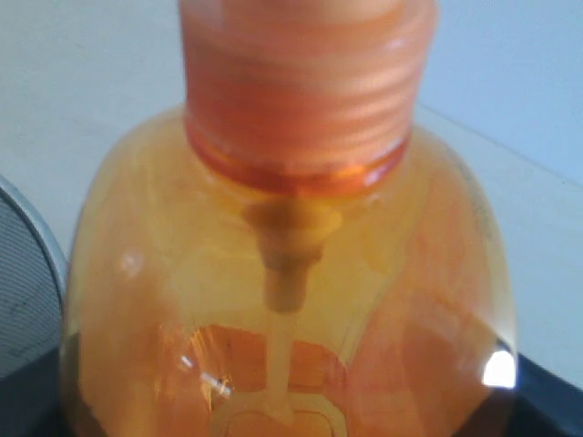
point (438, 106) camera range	52 centimetres.
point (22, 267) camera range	19 centimetres.
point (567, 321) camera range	42 centimetres.
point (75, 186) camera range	30 centimetres.
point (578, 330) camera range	42 centimetres.
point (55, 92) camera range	34 centimetres.
